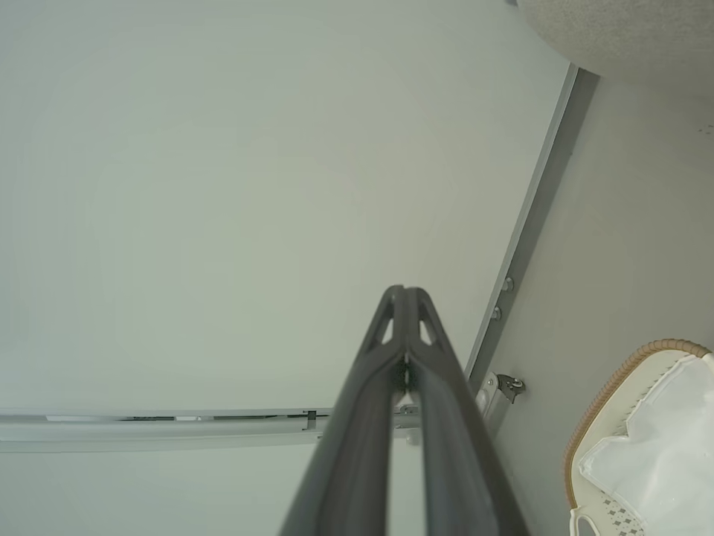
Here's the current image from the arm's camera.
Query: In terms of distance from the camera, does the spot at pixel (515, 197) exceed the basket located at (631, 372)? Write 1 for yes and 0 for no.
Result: 1
